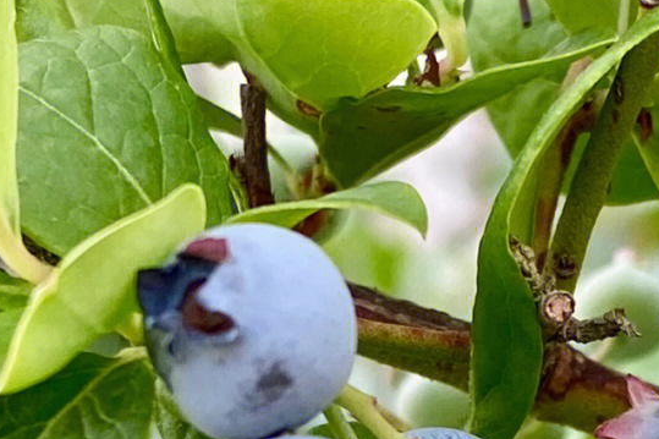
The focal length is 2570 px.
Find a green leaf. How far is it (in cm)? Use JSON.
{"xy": [506, 273], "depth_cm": 17.3}
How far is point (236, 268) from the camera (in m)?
0.149
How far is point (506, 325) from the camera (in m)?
0.176
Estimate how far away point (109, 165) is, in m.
0.166
